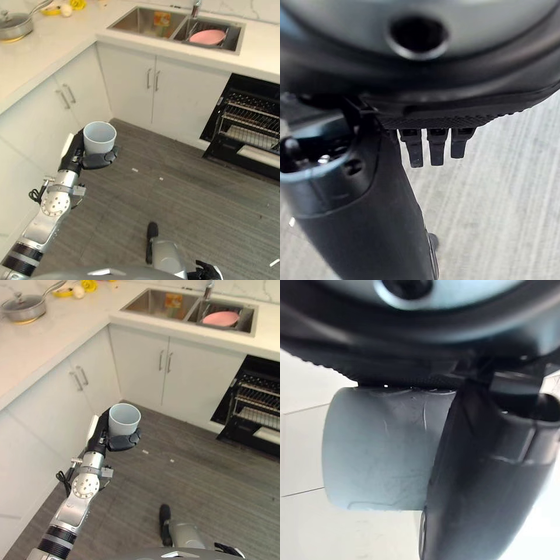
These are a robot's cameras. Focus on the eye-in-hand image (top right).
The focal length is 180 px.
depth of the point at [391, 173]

approx. 6.7 cm

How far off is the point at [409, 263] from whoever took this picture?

approx. 8.1 cm

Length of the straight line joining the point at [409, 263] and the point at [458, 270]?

approx. 55.2 cm

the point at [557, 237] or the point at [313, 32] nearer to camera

the point at [313, 32]

